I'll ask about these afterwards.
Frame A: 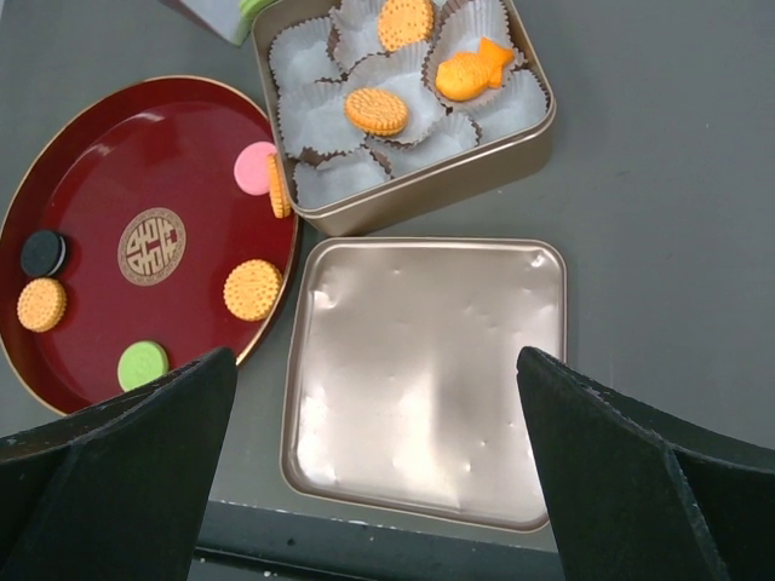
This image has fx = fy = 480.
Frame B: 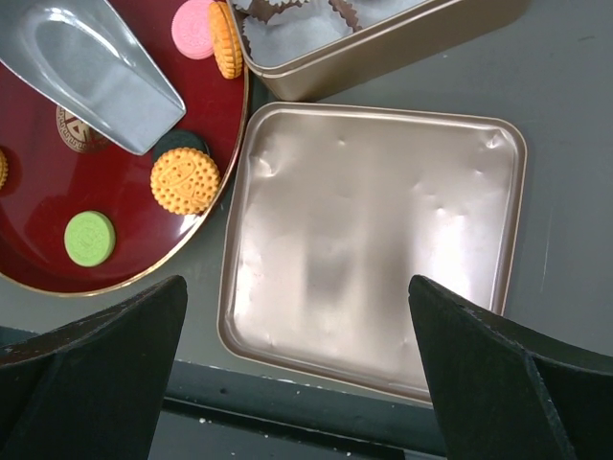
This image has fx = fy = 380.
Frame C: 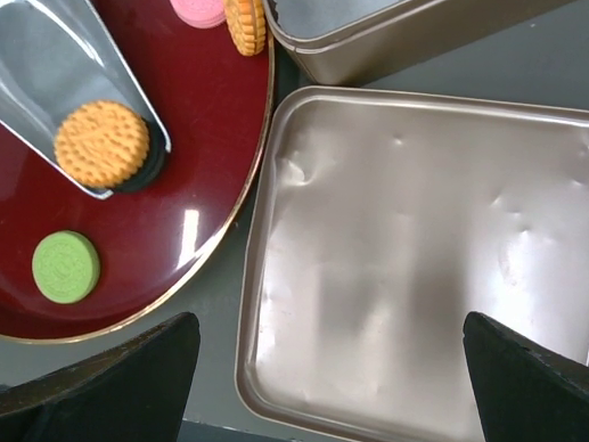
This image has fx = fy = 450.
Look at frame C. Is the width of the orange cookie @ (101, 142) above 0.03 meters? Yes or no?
Yes.
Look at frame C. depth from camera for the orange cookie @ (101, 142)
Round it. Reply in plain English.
The depth of the orange cookie @ (101, 142) is 0.24 meters.
